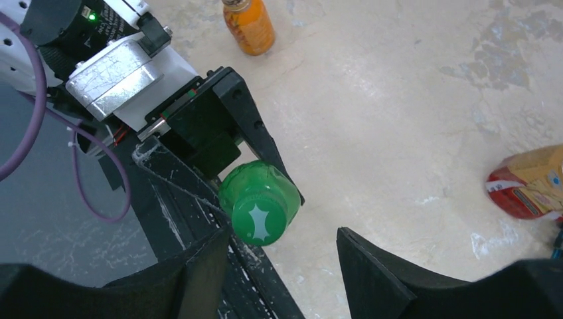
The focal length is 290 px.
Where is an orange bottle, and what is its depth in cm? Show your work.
Position in the image: (247, 19)
Endpoints: (230, 30), (269, 18)
Size in pixels = √((269 - 230)² + (30 - 18)²) = 41 px
Real size ≈ 6.1 cm
Depth = focal length × real size / size in pixels = 290 × 6.1 / 41 = 43.1 cm
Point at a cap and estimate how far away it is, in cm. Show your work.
Position in the image: (259, 216)
Endpoints: (232, 218), (287, 218)
Size in pixels = 287 - 232 = 55 px
Real size ≈ 2.9 cm
Depth = focal length × real size / size in pixels = 290 × 2.9 / 55 = 15.3 cm
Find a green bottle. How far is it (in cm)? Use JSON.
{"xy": [259, 194], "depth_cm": 15.2}
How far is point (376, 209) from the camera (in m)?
0.403
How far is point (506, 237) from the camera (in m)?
0.366
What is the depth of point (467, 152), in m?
0.393
